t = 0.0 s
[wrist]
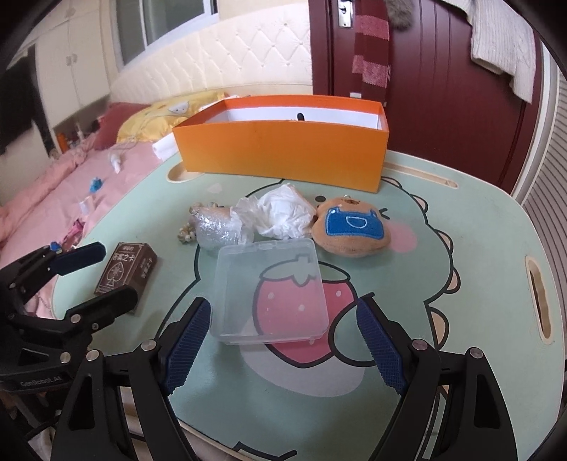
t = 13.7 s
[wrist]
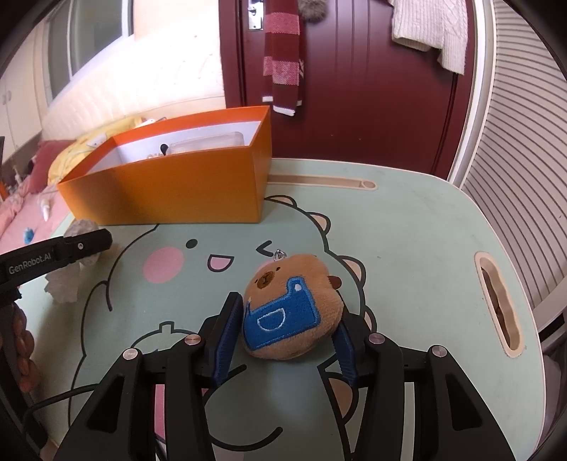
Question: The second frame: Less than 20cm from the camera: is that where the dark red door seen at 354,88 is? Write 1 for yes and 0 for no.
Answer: 0

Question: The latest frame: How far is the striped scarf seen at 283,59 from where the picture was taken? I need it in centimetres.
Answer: 41.9cm.

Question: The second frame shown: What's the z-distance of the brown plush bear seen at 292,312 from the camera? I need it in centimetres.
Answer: 8.9cm.

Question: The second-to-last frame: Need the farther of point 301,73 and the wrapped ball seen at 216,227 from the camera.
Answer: Point 301,73.

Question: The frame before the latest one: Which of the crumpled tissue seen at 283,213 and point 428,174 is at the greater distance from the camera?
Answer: Point 428,174.

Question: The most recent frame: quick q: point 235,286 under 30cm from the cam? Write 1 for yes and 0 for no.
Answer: 1

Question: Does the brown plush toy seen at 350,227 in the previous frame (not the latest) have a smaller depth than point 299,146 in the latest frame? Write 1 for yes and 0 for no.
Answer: 1

